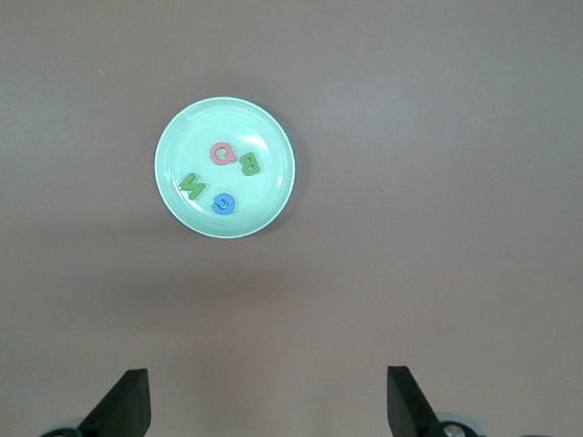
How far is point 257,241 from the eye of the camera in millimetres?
611

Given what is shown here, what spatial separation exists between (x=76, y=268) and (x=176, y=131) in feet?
0.884

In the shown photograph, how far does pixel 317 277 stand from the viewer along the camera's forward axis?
618mm

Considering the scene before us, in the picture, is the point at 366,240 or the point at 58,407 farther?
the point at 58,407

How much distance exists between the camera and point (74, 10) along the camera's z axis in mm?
568

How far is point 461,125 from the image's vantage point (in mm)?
580

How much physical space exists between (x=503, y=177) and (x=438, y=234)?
0.410 feet

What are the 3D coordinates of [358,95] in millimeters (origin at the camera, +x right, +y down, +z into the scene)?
(96, -176, 577)

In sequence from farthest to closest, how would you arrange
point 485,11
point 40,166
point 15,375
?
point 15,375 > point 40,166 > point 485,11

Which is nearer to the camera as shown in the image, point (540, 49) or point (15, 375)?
point (540, 49)

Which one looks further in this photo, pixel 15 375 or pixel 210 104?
pixel 15 375

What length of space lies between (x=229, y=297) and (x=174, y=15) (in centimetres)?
41.6

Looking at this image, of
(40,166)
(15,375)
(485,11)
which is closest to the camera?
(485,11)

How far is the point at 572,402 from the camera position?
64.1 centimetres

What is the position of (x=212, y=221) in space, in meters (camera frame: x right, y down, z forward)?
(-0.116, 0.004, 0.599)

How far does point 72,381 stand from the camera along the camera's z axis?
0.652m

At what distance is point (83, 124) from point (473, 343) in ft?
2.238

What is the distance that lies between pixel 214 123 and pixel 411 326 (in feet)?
1.411

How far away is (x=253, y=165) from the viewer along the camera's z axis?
590mm

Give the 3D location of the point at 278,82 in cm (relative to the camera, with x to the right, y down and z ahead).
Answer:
(-1.9, -19.3, 57.7)

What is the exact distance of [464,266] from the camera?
2.004ft

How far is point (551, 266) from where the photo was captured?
608 millimetres

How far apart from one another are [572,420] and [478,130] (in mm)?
503
